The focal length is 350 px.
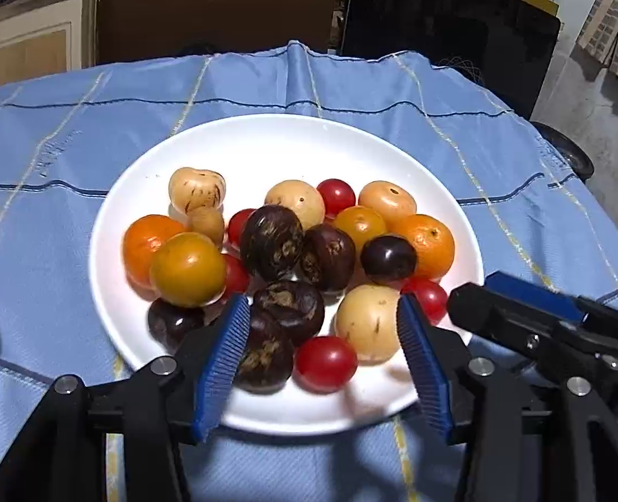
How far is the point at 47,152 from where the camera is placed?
0.271m

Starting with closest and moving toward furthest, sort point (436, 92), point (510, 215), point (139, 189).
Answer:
point (139, 189) < point (510, 215) < point (436, 92)

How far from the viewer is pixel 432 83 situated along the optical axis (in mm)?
466

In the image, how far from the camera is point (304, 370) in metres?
0.160

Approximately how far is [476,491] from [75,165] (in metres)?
0.356

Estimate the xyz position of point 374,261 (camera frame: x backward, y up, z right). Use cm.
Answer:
(-18.3, -0.6, 3.5)

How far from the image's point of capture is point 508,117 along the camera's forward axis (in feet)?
1.395

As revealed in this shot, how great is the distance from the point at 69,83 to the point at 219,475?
1.681ft

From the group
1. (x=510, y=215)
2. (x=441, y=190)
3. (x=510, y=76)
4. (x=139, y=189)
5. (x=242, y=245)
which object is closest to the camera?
(x=242, y=245)

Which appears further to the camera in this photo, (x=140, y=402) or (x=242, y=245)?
(x=242, y=245)

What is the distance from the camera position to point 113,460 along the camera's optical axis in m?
0.136

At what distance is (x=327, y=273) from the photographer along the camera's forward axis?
0.185 m

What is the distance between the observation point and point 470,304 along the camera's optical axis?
0.122 metres

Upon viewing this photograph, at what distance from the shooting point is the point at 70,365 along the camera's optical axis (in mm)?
162

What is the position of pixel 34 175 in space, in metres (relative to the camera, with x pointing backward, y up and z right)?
(-0.249, 0.064, -0.268)

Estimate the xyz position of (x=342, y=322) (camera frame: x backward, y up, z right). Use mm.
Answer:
(-178, -37, 17)

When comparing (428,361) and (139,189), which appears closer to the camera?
(428,361)

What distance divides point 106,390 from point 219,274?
87mm

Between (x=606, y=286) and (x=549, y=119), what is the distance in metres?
1.479

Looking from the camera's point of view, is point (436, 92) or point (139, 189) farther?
point (436, 92)

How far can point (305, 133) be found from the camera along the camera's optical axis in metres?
0.291

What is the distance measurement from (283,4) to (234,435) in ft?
3.914

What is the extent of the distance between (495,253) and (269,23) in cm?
108.2
